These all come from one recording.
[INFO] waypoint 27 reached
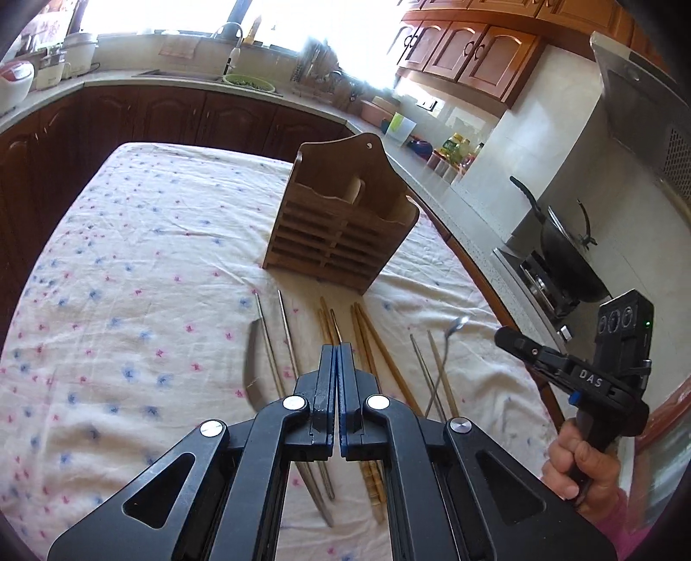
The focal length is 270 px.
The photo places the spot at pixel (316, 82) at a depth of 1.282 m.
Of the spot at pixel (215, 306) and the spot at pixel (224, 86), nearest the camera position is the spot at pixel (215, 306).
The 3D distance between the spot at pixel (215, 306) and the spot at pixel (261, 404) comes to 0.109 m.
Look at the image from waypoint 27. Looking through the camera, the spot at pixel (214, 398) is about 0.191 m away.
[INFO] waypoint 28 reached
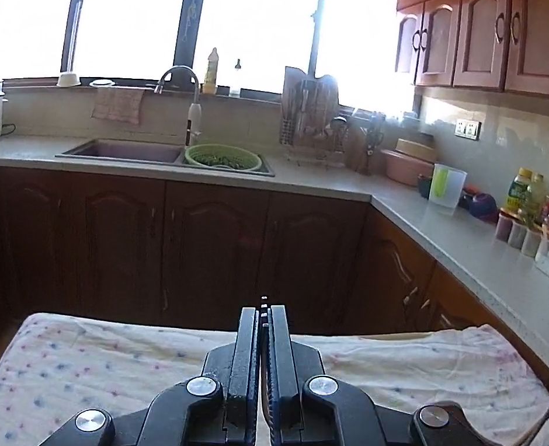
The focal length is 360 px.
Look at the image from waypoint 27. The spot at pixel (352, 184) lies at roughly 0.293 m from the camera.
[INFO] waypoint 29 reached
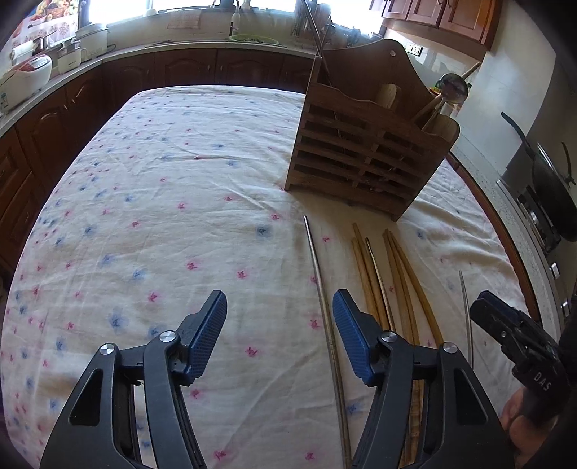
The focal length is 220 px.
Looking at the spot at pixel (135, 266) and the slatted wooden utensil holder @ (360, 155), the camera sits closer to the spot at pixel (135, 266).
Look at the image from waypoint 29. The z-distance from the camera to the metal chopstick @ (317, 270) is 0.180 m.
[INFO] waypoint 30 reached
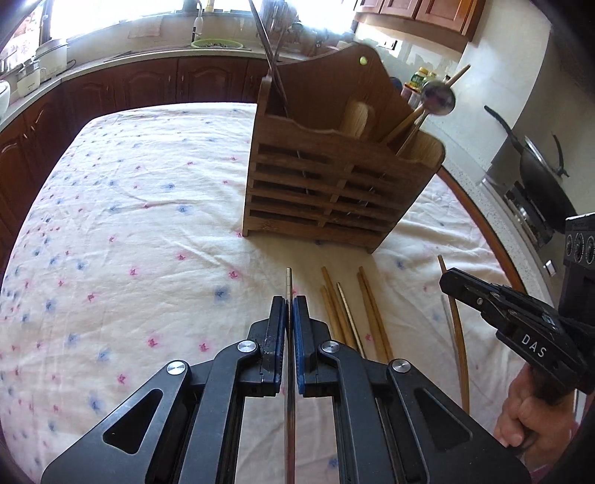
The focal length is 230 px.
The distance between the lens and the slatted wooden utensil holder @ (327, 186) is 0.171 m.
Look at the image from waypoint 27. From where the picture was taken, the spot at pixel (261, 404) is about 0.206 m away.
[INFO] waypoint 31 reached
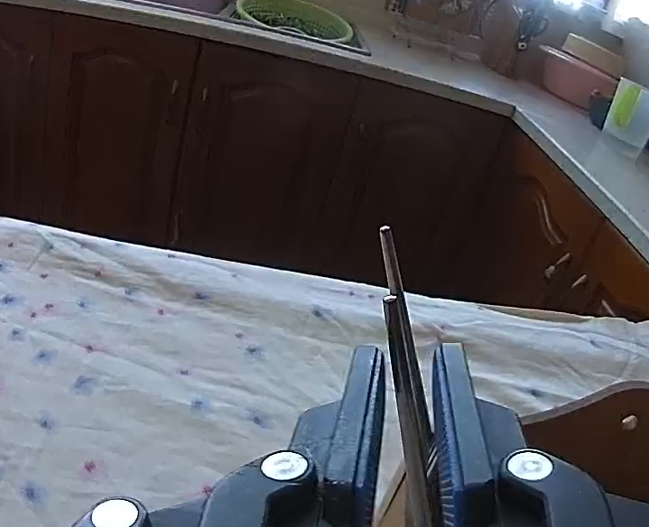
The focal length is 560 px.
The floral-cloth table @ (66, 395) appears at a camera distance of 0.329 m.
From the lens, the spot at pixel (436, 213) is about 1.339 m away.
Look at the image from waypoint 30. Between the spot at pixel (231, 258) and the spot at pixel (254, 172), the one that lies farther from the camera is the spot at pixel (231, 258).
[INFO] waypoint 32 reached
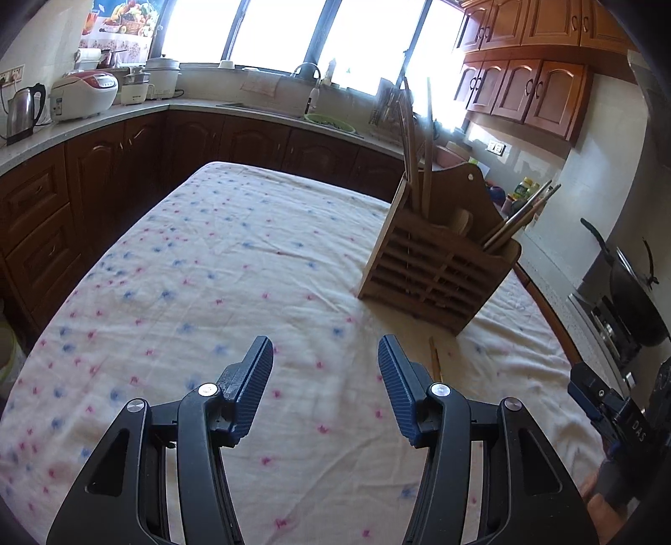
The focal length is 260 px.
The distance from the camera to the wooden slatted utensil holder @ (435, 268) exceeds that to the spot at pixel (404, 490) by 0.118 m.
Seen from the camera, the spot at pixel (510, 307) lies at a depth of 0.398 m.
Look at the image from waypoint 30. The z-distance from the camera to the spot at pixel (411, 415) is 0.045 m.
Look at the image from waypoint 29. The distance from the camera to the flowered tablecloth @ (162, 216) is 0.181 m.
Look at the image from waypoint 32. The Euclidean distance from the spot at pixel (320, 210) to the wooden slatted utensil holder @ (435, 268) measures 0.252 m.
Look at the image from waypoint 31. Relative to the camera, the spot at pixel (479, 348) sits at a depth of 0.475 m.
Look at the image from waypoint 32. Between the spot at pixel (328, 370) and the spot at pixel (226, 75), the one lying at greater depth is the spot at pixel (226, 75).
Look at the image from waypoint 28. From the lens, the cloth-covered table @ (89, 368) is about 0.372 m away.
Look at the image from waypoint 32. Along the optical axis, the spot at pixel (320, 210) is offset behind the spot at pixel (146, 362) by 0.289 m.
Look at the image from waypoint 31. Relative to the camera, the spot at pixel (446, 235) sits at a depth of 1.372 m.
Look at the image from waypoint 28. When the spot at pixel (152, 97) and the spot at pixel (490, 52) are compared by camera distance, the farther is the spot at pixel (152, 97).
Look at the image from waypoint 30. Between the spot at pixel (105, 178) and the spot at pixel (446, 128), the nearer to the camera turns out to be the spot at pixel (105, 178).
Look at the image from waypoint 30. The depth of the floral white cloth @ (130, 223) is 0.189 m.
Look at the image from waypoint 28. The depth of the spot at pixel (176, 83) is 1.609 m.
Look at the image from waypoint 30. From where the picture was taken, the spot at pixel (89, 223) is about 0.174 m away.
